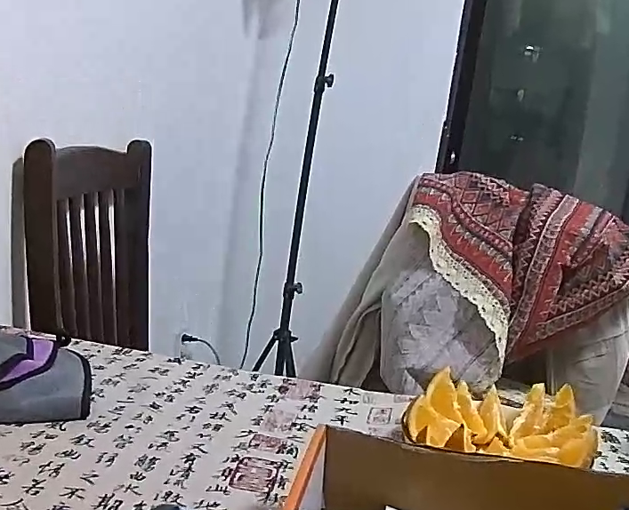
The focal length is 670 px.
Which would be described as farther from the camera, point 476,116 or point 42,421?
point 476,116

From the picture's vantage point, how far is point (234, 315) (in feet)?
6.392

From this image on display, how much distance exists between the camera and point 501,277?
116.4 centimetres

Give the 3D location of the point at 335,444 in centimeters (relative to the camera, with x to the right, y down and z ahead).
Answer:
(1.4, 13.3, 45.4)

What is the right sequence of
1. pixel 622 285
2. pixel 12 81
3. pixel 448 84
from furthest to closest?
pixel 448 84, pixel 622 285, pixel 12 81

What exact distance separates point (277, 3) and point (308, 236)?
2.218ft

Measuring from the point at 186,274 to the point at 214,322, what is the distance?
302 millimetres

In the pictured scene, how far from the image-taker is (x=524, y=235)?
119.2 centimetres

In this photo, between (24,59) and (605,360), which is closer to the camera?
(24,59)

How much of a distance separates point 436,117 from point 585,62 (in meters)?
0.541

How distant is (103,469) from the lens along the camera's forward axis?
0.479 m

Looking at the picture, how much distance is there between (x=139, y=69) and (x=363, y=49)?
808mm

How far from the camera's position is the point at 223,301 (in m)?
1.943

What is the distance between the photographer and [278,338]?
1849 millimetres

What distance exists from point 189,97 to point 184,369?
915mm

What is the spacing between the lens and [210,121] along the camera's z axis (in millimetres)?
1645

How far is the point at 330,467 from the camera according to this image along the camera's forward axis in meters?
0.457

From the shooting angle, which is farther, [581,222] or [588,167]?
[588,167]

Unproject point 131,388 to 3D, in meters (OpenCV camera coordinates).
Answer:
(-0.187, 0.130, 0.647)

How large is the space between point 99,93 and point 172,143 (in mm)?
377

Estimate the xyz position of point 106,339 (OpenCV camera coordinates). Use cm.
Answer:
(-36.3, 13.8, 111.2)

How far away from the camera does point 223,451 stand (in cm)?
54.0

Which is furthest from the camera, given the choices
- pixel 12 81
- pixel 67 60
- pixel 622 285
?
pixel 622 285
